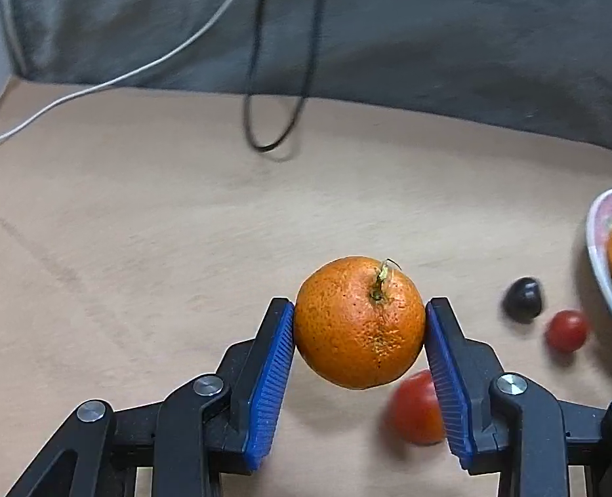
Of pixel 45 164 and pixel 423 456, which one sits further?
pixel 45 164

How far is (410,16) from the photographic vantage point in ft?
0.80

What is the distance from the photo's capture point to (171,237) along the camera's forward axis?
21.2 centimetres

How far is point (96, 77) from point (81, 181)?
0.385 feet

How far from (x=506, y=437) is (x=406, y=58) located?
276 mm

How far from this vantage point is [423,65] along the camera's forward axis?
275 millimetres

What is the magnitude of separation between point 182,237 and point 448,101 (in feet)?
0.77

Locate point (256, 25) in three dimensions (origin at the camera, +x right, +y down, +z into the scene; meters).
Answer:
(-0.040, -0.158, 0.257)

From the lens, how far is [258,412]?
0.262ft

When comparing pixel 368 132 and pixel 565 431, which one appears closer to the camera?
pixel 565 431

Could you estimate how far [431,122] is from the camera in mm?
304

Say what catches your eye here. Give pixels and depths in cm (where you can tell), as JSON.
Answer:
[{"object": "smaller red tomato", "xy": [567, 330], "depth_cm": 18.3}, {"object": "white cable", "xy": [119, 77]}, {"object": "black cable", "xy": [254, 63]}, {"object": "stemmed mandarin", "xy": [360, 321], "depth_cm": 10.6}]

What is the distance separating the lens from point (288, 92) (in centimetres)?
29.9

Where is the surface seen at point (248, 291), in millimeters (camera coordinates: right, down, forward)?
(-29, 22, 200)

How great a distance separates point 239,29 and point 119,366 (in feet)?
0.76

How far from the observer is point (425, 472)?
153 mm

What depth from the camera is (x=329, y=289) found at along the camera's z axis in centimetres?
11.4

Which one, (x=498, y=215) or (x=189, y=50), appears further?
(x=189, y=50)
